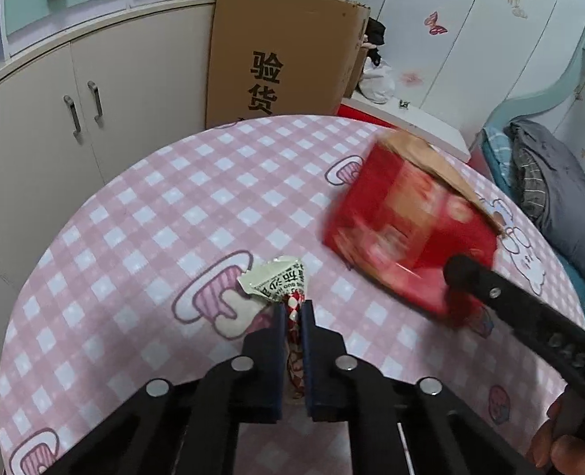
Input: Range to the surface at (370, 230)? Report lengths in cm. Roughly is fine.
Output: I'd say 15 cm.
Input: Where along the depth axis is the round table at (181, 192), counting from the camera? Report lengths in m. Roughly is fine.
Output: Maybe 0.17 m.
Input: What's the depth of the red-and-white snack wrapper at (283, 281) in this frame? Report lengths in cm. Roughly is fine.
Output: The red-and-white snack wrapper at (283, 281) sits about 13 cm away.
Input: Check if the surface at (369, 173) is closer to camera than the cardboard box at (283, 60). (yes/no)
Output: Yes.
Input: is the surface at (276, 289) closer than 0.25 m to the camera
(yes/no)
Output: Yes.
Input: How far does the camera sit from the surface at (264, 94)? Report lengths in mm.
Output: About 810 mm.
